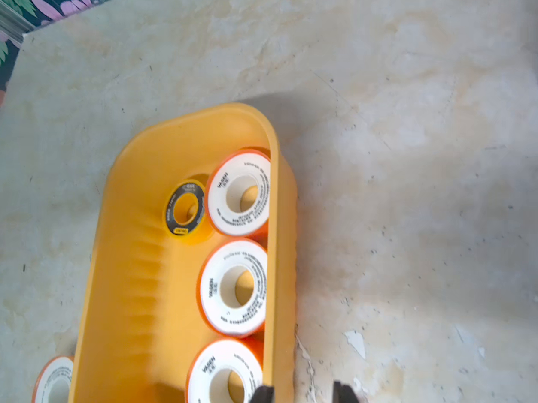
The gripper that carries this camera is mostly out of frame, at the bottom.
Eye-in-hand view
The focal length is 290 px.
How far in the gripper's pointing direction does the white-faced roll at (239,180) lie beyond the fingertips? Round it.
roughly 18 centimeters

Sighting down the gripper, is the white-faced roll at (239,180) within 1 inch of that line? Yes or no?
no

